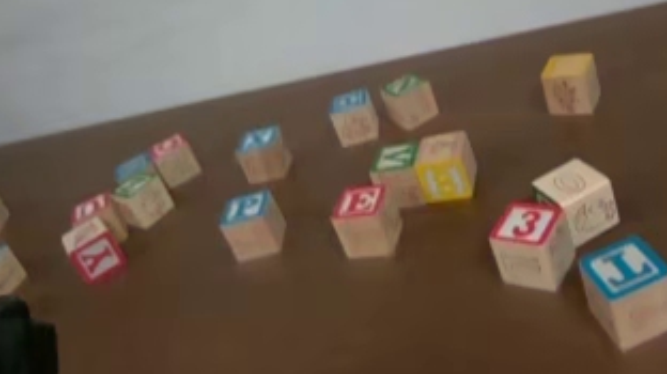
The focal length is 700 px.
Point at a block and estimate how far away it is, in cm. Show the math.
Pixel: (629, 281)
Edges: (612, 244), (649, 337)
Apparent span = √((649 − 612)² + (337 − 244)²) = 100 px
Actual span ≈ 4.2 cm
Depth = focal length × actual span ÷ apparent span = 700 × 4.2 ÷ 100 = 29.4 cm
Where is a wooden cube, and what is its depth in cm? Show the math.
Pixel: (571, 187)
Edges: (560, 168), (598, 233)
Apparent span = √((598 − 560)² + (233 − 168)²) = 75 px
Actual span ≈ 3.9 cm
Depth = focal length × actual span ÷ apparent span = 700 × 3.9 ÷ 75 = 36.4 cm
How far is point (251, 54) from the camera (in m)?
0.700
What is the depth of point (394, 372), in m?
0.334
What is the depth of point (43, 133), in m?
0.810
